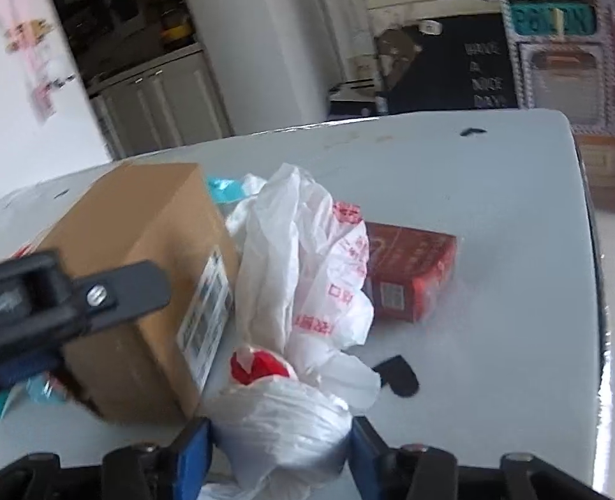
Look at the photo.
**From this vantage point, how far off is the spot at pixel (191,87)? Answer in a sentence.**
The estimated depth of the spot at pixel (191,87) from the camera is 239.9 cm.

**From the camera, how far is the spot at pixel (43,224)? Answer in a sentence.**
The spot at pixel (43,224) appears at a camera distance of 62.7 cm.

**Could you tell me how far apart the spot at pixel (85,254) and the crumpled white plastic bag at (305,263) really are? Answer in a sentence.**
A string stretched from the spot at pixel (85,254) to the crumpled white plastic bag at (305,263) would measure 9.0 cm.

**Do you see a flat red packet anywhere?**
yes

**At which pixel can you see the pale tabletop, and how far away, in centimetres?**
(497,199), 31.7 cm

